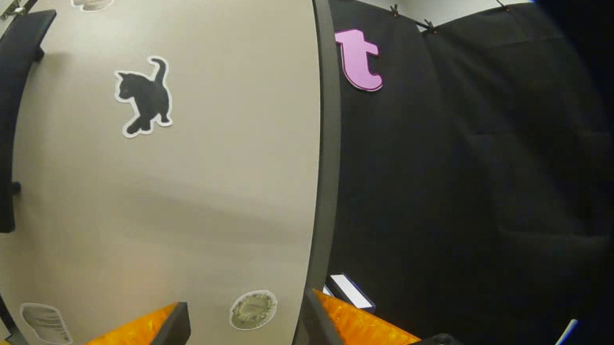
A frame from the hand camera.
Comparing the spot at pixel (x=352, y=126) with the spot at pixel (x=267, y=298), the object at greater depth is the spot at pixel (x=352, y=126).
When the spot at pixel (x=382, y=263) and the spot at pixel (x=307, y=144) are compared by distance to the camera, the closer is the spot at pixel (x=307, y=144).
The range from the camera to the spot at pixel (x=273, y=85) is 19.7 centimeters.
